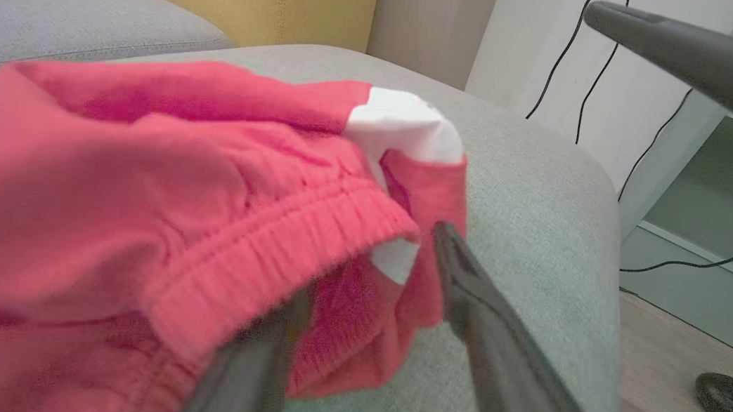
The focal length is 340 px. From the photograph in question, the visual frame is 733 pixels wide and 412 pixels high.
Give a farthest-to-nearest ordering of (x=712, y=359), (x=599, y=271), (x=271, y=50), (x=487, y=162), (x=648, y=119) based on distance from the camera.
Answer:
(x=648, y=119)
(x=712, y=359)
(x=271, y=50)
(x=487, y=162)
(x=599, y=271)

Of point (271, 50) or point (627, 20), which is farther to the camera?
point (271, 50)

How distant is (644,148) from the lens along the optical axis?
0.872m

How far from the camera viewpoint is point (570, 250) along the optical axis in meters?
0.242

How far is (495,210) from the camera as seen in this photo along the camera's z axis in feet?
0.817

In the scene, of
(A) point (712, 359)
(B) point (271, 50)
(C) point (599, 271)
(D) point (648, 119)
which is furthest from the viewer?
(D) point (648, 119)

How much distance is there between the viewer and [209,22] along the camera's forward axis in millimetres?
620

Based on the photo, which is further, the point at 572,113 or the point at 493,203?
the point at 572,113

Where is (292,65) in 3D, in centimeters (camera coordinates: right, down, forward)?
(-8.1, -15.6, 38.1)

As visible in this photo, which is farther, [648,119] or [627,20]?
[648,119]

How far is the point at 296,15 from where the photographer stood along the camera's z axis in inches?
24.74

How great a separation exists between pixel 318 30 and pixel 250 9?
13.6 centimetres

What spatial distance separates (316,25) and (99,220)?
0.693m

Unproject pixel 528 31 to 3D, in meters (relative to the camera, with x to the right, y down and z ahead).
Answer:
(0.432, -0.466, 0.895)

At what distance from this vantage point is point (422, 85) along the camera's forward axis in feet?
1.477

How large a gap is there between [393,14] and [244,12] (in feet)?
1.135

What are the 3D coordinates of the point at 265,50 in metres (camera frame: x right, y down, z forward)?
(-0.127, -0.195, 0.432)

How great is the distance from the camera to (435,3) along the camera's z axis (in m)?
0.729

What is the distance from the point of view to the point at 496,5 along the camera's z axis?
0.900m

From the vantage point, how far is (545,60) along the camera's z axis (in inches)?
35.54

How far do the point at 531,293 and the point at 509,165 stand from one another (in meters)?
0.155

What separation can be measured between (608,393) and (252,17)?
0.699m

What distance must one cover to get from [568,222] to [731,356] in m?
0.904
